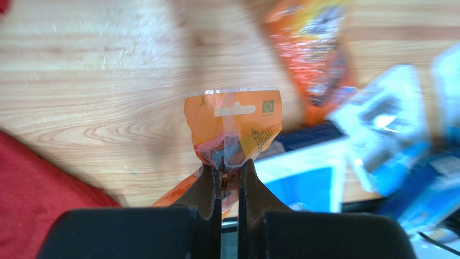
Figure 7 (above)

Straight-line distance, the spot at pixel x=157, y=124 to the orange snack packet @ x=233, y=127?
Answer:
152 mm
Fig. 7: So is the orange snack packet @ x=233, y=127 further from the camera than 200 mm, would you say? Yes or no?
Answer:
no
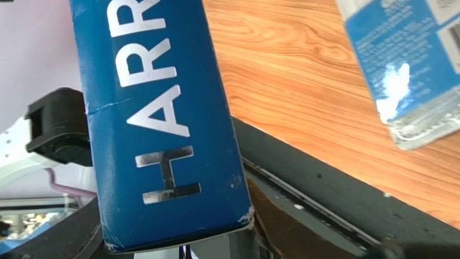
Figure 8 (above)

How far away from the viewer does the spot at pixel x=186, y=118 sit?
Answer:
96 mm
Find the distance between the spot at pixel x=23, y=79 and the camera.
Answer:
724 mm
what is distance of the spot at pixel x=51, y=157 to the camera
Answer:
461 mm
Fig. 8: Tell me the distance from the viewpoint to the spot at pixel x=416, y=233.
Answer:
251 mm
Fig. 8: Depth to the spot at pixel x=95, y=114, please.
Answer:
95 mm
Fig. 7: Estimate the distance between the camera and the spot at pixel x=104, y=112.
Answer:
225 mm
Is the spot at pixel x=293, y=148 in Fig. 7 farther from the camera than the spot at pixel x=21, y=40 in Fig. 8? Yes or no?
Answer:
no
